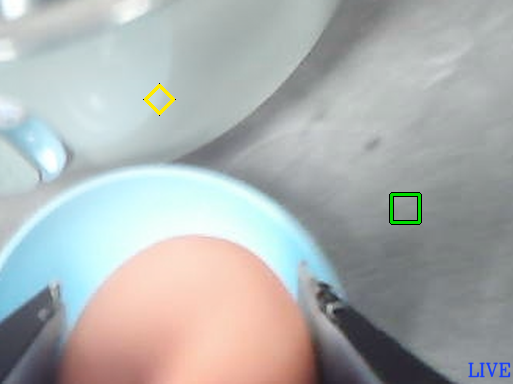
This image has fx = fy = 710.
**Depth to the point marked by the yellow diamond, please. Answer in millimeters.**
212 mm

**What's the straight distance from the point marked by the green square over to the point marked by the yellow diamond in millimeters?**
124 mm

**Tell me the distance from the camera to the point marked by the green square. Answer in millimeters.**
291 mm

